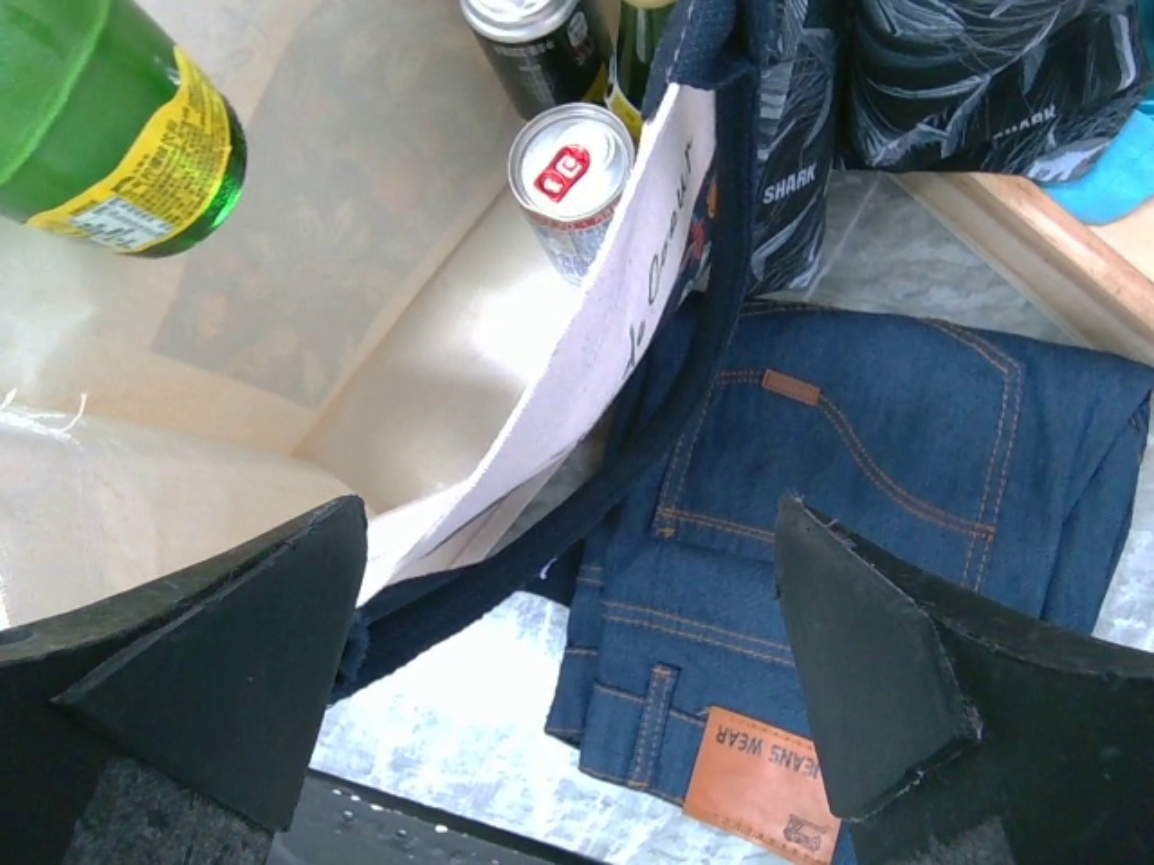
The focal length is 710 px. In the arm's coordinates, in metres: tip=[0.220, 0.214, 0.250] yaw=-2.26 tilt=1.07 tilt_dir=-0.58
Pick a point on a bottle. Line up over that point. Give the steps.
Bottle: pixel (121, 143)
Going straight down, the gripper lands at: (668, 542)
Offset right in the picture ≈ -0.117 m
Offset up in the picture ≈ 0.097 m
Picture right, in the arm's axes = (cos(yaw), sin(yaw)) = (cos(-2.26), sin(-2.26)) = (-0.636, -0.772)
Picture up, in the arm's axes = (-sin(yaw), cos(yaw)) = (0.772, -0.636)
Move = offset right × picture right + offset up × picture up = -0.117 × (-0.636, -0.772) + 0.097 × (0.772, -0.636) = (0.149, 0.029) m
New position = tip + move = (0.220, 0.214) + (0.149, 0.029) = (0.369, 0.243) m
Length of the move = √(0.149² + 0.029²) = 0.152 m
Lined up before the move (within 0.02 m)? 0.152 ≥ 0.02, so no
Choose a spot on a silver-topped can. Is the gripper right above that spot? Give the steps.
Silver-topped can: pixel (570, 161)
Going straight down, the gripper lands at: (668, 542)
Offset right in the picture ≈ -0.026 m
Offset up in the picture ≈ 0.148 m
Picture right, in the arm's axes = (cos(yaw), sin(yaw)) = (cos(-2.26), sin(-2.26)) = (-0.636, -0.772)
Picture up, in the arm's axes = (-sin(yaw), cos(yaw)) = (0.772, -0.636)
Move = offset right × picture right + offset up × picture up = -0.026 × (-0.636, -0.772) + 0.148 × (0.772, -0.636) = (0.131, -0.074) m
New position = tip + move = (0.220, 0.214) + (0.131, -0.074) = (0.351, 0.140) m
Length of the move = √(0.131² + (-0.074)²) = 0.150 m
Lined up (within 0.02 m)? 0.150 ≥ 0.02, so no
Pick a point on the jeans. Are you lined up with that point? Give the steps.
Jeans: pixel (979, 451)
Going straight down, the gripper lands at: (668, 542)
Offset right in the picture ≈ 0.148 m
Offset up in the picture ≈ 0.042 m
Picture right, in the arm's axes = (cos(yaw), sin(yaw)) = (cos(-2.26), sin(-2.26)) = (-0.636, -0.772)
Picture up, in the arm's axes = (-sin(yaw), cos(yaw)) = (0.772, -0.636)
Move = offset right × picture right + offset up × picture up = 0.148 × (-0.636, -0.772) + 0.042 × (0.772, -0.636) = (-0.062, -0.141) m
New position = tip + move = (0.220, 0.214) + (-0.062, -0.141) = (0.158, 0.073) m
Length of the move = √((-0.062)² + (-0.141)²) = 0.154 m
Lined up (within 0.02 m)? 0.154 ≥ 0.02, so no
